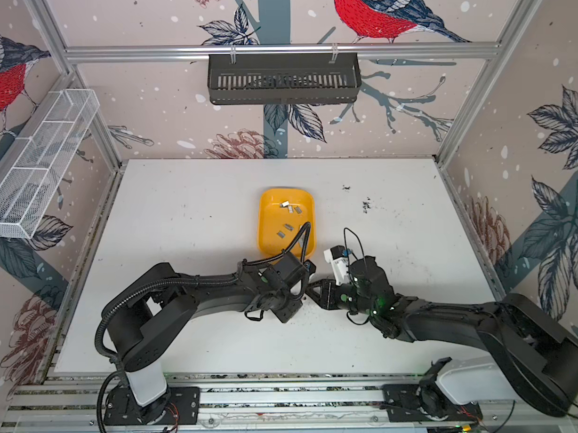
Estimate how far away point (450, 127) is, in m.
1.17
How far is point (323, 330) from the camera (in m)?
0.86
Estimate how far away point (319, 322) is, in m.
0.87
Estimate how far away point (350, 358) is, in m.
0.82
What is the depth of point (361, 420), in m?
0.74
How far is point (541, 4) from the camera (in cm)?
82.9
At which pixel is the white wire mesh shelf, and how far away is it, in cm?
(38, 160), 80.6 cm
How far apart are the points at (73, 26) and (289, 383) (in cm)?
106.1
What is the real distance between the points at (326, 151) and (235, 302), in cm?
78.8
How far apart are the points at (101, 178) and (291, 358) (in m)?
0.86
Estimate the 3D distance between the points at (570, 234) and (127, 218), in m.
1.14
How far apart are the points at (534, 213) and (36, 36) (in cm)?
132.0
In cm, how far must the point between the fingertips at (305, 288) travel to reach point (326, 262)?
9.8
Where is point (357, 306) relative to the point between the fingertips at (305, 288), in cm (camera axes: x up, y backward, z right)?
-0.4, 12.5, 9.7
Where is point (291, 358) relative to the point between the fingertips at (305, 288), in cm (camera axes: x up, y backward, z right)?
-15.4, 4.7, -4.0
